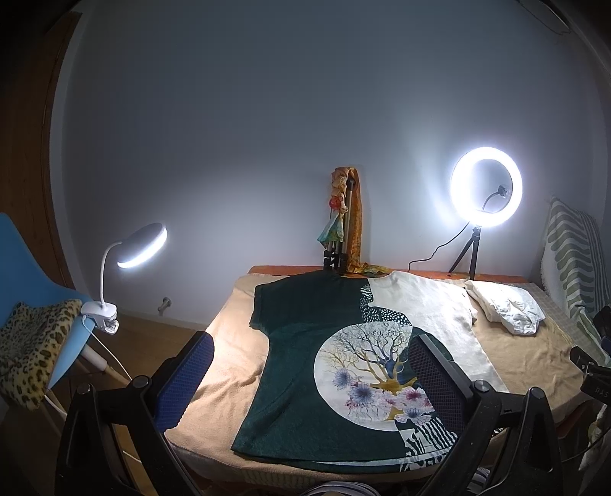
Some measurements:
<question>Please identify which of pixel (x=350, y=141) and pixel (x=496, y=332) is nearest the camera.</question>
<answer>Pixel (x=496, y=332).</answer>
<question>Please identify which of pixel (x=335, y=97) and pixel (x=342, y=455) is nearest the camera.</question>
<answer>Pixel (x=342, y=455).</answer>
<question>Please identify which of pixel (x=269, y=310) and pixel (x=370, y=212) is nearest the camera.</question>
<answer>Pixel (x=269, y=310).</answer>
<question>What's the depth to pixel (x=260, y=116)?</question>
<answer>0.619 meters.</answer>
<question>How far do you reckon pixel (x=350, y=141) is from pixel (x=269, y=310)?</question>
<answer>0.538 meters.</answer>
